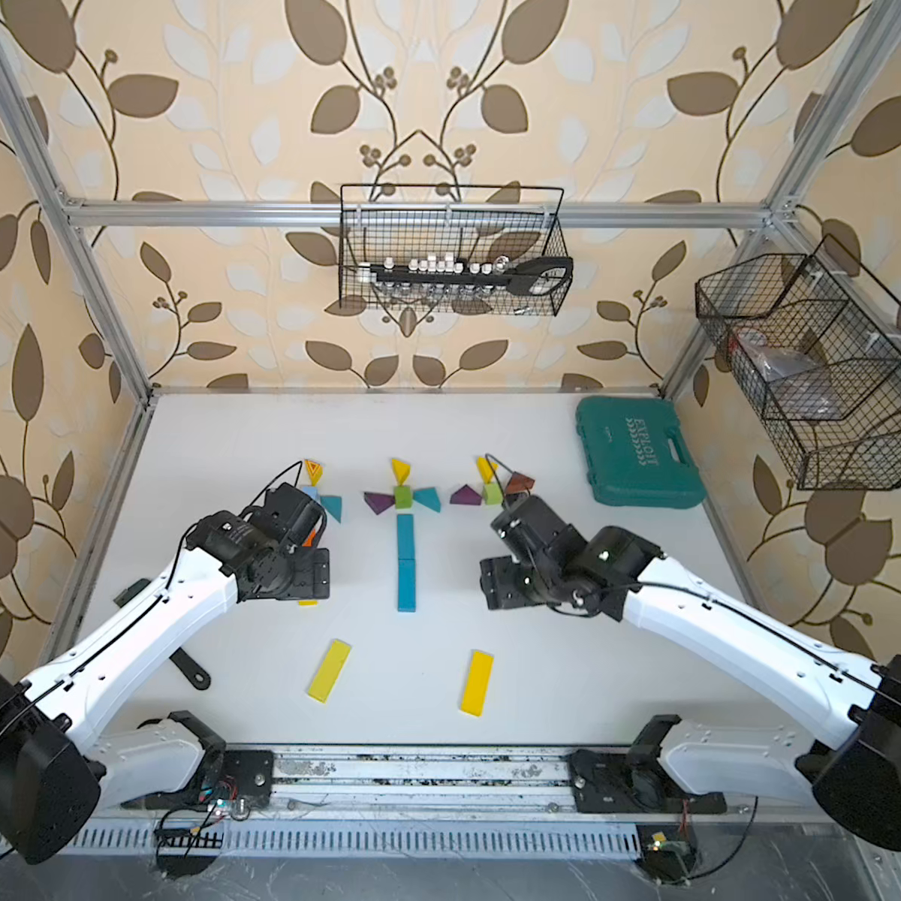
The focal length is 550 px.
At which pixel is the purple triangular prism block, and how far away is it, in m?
(378, 502), 1.034 m
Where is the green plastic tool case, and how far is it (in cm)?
(636, 453), 105.7 cm
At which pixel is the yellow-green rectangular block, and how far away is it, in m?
(332, 667), 0.858 m
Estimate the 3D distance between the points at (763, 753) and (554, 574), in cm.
24.0
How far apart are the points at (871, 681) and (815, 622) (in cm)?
56.9
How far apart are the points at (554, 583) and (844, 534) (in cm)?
55.5
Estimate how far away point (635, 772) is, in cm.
66.7
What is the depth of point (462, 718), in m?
0.816
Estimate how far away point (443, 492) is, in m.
1.048
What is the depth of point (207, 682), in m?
0.839
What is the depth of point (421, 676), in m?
0.848
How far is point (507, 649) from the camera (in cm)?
87.5
